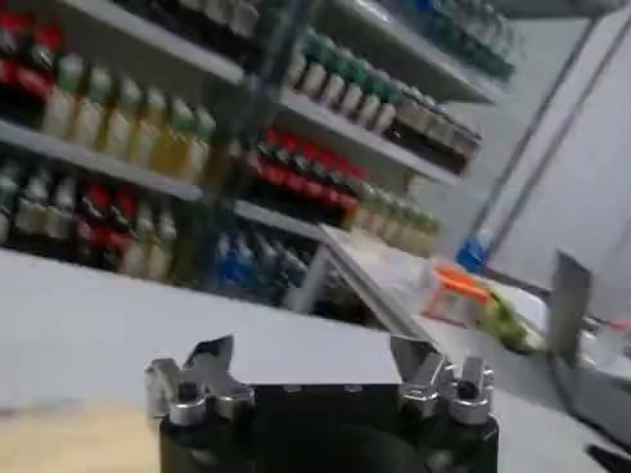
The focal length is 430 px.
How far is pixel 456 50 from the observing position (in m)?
1.550

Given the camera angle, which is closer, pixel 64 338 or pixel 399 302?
pixel 64 338

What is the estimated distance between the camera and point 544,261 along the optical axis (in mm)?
3119

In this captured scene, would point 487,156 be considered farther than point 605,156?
No

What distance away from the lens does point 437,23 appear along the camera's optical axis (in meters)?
1.460

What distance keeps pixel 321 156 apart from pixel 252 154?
1.055ft

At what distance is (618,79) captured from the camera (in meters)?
2.756

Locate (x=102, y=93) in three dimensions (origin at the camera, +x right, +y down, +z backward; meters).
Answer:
(-0.556, -0.373, -1.070)

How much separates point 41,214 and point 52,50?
1.369 feet

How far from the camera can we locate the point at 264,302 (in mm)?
1491

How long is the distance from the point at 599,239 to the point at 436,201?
82.38 inches

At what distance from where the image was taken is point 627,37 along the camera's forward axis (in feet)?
8.752

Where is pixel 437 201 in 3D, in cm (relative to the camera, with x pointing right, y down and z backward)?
(51.4, -15.0, -183.5)

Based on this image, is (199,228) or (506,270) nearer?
(199,228)

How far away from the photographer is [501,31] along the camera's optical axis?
5.225 feet

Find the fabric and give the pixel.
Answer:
(7, 438)

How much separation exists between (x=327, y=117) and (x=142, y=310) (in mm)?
1046

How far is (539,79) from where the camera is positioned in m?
2.251
